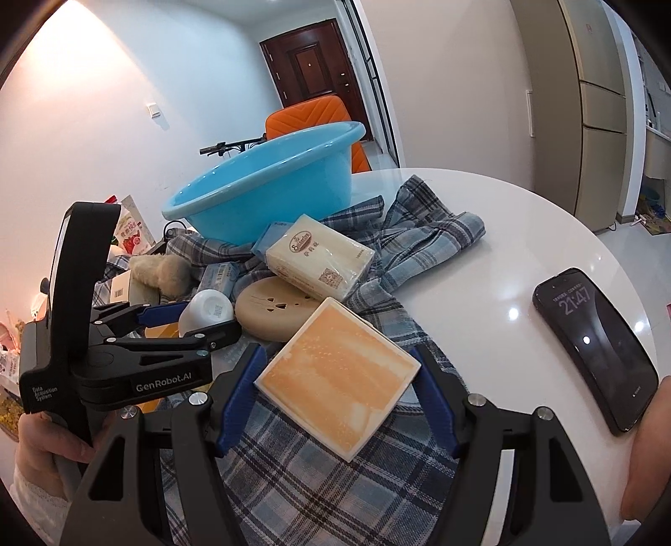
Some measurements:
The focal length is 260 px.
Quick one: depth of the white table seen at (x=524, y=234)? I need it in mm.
227 millimeters
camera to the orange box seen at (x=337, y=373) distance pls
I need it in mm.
96 millimeters
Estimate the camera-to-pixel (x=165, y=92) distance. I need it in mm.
1012 millimeters
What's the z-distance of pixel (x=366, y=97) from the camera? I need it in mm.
2932 millimeters
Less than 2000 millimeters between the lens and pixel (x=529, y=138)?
yes
